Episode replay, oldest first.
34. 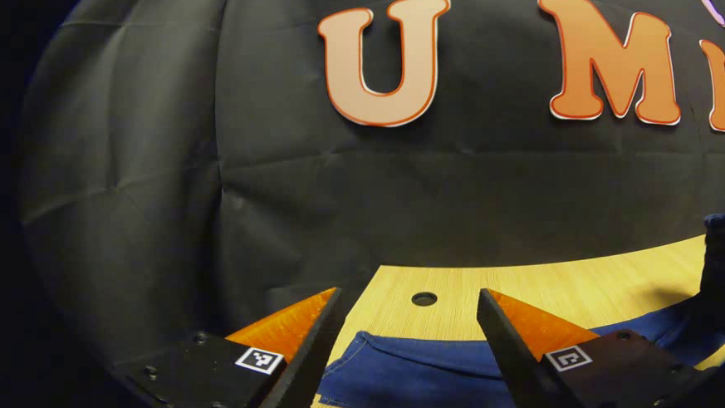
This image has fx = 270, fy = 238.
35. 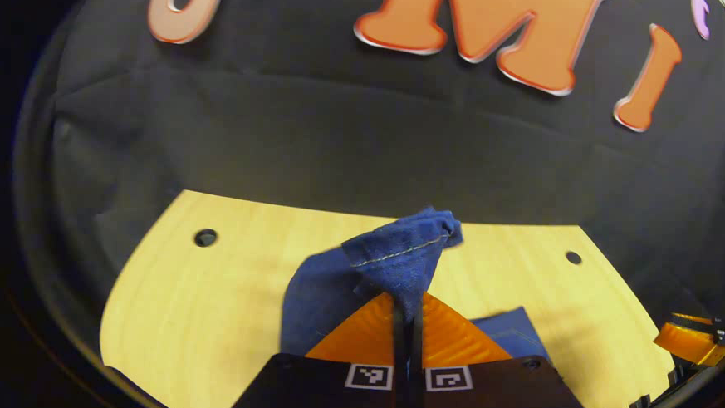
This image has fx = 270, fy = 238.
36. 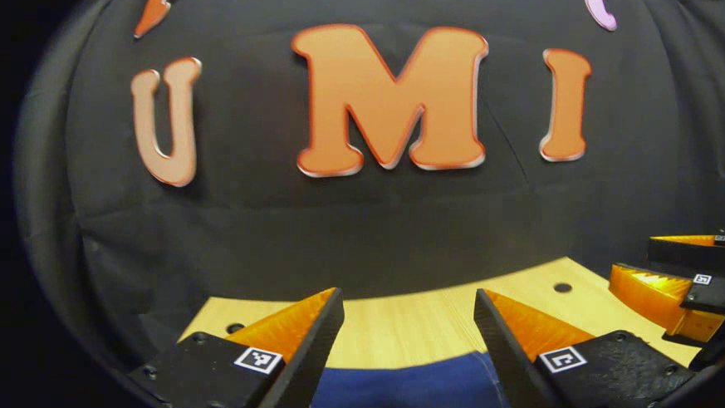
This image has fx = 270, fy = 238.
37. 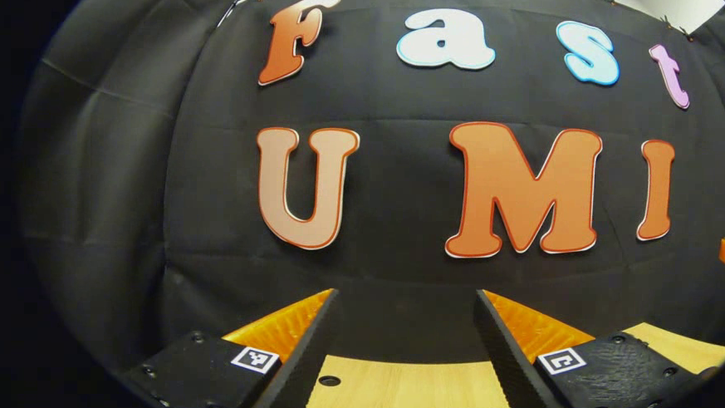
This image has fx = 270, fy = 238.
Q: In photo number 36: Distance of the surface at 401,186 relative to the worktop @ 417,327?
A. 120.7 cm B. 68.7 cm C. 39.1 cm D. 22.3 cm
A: C
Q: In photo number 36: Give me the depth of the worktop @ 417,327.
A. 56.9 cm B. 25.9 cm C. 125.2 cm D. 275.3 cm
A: A
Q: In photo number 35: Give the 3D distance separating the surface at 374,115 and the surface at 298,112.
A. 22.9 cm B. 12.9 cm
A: B
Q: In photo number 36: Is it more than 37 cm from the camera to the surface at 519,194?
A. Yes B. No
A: A
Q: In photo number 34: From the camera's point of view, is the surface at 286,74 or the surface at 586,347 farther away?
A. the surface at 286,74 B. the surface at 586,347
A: A
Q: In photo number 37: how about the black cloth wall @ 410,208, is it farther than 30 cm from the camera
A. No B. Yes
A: B
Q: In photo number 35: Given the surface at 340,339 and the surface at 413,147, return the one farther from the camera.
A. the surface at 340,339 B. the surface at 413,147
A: B
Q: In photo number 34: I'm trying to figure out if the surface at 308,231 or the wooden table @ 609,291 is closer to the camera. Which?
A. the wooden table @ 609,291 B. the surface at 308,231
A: A
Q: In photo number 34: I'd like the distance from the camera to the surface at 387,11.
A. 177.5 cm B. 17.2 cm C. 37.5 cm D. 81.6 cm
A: C
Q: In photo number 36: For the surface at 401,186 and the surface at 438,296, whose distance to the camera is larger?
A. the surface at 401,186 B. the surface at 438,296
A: B
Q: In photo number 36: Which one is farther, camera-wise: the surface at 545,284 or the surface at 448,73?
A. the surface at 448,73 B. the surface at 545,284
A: B
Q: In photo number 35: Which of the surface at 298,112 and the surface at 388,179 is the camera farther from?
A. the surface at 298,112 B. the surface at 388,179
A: B
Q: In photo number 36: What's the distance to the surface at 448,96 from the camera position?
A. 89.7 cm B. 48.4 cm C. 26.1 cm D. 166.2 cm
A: B
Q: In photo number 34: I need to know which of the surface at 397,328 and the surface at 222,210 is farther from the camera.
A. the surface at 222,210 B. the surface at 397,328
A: A
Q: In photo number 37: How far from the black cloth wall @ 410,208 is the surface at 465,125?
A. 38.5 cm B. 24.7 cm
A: B
